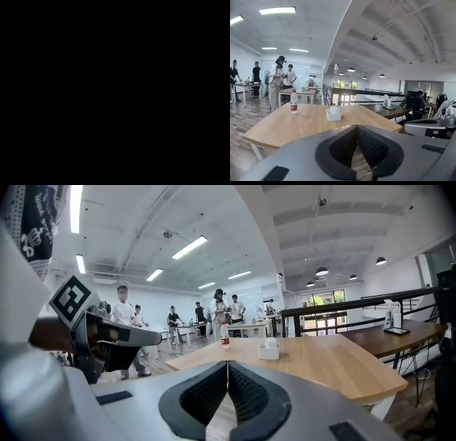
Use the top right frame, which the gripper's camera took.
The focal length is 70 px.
Input: quick check: the surface at (x=381, y=37) or the holder @ (x=333, y=113) closer to cam?
Output: The holder @ (x=333, y=113).
Input: Calculate the distance from the surface at (x=318, y=27) to the holder @ (x=333, y=113).
Output: 13.0 ft.
Input: Determine whether the surface at (x=298, y=93) is located at a distance greater than 20 ft from the camera.
Output: Nope.
Input: What's the camera depth reading for the surface at (x=374, y=125)?
Output: 1.9 ft.
Input: How far away does the surface at (x=411, y=112) sit from the point where this was shot?
Output: 4.7 ft.
Input: camera to the surface at (x=318, y=27) distance pls
Output: 9.1 ft.
